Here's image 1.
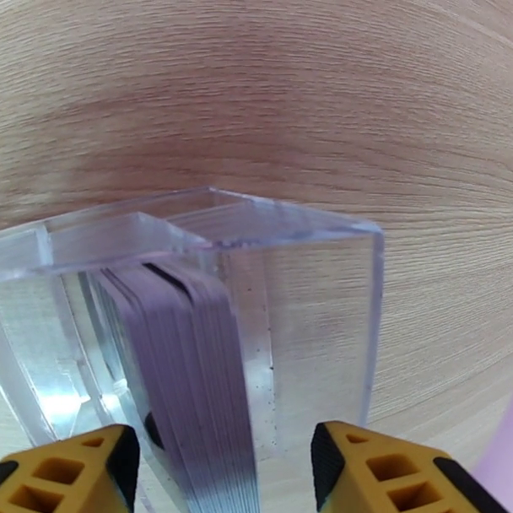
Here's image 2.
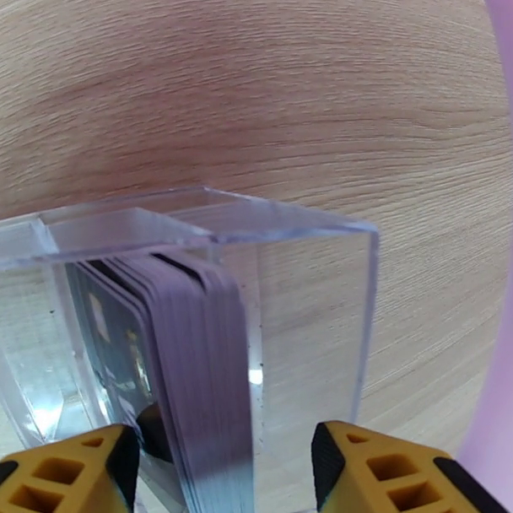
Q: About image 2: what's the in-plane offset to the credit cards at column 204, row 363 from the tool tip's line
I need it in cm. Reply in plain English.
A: About 0.6 cm left and 3.7 cm up.
